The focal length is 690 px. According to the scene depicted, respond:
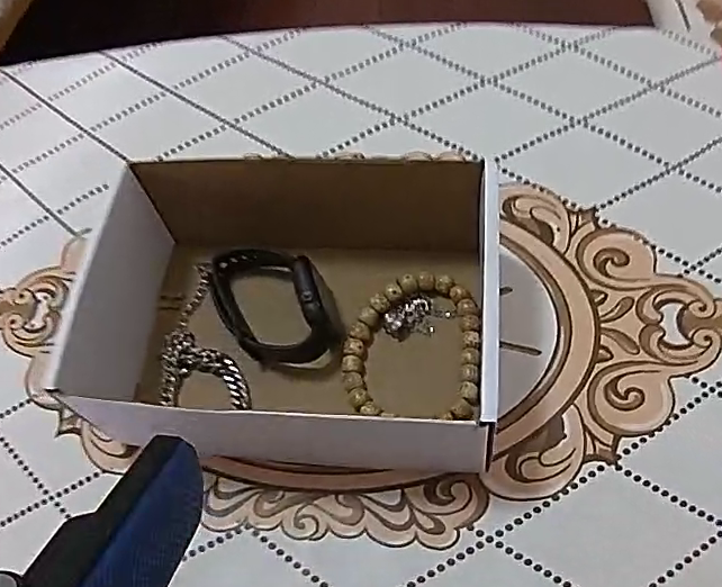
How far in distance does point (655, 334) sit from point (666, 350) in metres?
0.010

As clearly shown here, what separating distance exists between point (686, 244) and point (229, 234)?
0.798ft

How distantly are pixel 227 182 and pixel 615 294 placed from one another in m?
0.200

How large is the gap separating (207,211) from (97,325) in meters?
0.084

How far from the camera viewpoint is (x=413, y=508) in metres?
0.296

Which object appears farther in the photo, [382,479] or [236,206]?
[236,206]

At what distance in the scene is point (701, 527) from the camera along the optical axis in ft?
0.880

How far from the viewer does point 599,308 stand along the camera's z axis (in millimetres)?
330

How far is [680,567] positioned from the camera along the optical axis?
0.859ft

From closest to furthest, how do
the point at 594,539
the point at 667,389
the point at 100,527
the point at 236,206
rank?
the point at 100,527 < the point at 594,539 < the point at 667,389 < the point at 236,206

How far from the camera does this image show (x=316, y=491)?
0.305m

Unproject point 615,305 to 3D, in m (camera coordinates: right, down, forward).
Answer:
(0.126, 0.007, 0.329)

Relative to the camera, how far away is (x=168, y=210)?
35.4 centimetres

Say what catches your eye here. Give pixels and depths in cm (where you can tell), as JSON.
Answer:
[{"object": "open cardboard box", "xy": [104, 264], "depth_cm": 30.7}, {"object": "wooden bead bracelet", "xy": [413, 349]}, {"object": "black band", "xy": [283, 315]}]

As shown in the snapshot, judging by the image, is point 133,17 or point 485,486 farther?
point 133,17

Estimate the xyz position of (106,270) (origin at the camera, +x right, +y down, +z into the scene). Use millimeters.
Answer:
(-119, -9, 309)

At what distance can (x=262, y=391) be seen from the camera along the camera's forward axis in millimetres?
332

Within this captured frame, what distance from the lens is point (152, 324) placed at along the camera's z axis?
0.357 m
